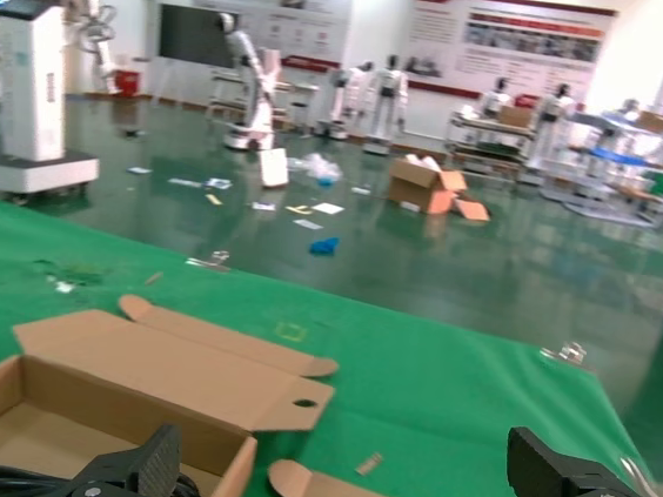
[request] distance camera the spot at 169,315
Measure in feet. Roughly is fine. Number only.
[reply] 2
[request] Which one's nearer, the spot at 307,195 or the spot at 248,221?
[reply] spot at 248,221
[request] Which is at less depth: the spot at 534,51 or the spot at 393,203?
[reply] spot at 393,203
